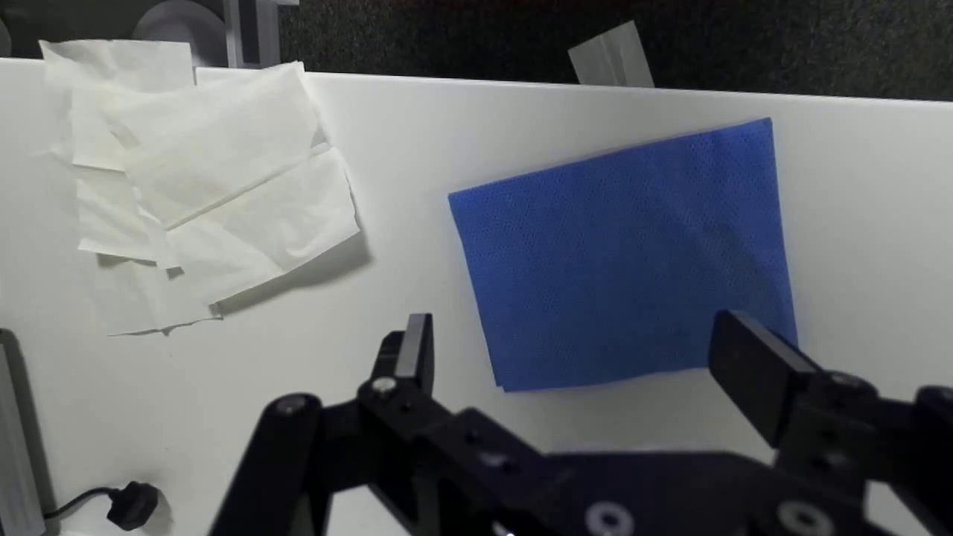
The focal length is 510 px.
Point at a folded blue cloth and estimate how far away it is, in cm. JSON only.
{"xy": [617, 252], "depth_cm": 41.4}
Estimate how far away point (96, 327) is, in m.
0.55
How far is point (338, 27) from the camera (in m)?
1.29
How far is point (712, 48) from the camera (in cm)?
115.4
